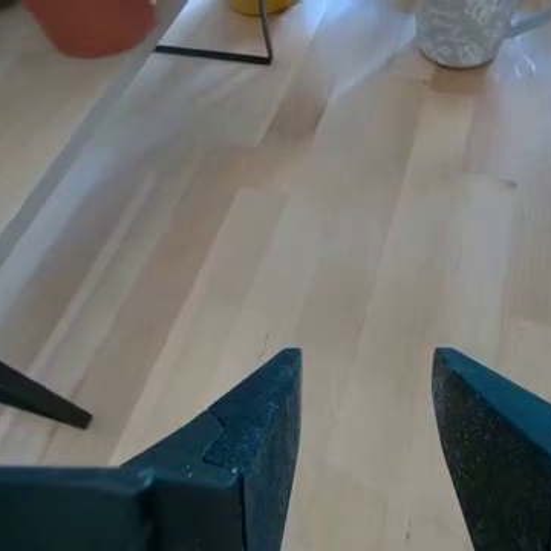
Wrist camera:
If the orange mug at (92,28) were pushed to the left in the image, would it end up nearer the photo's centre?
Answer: no
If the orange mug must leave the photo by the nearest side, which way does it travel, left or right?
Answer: left
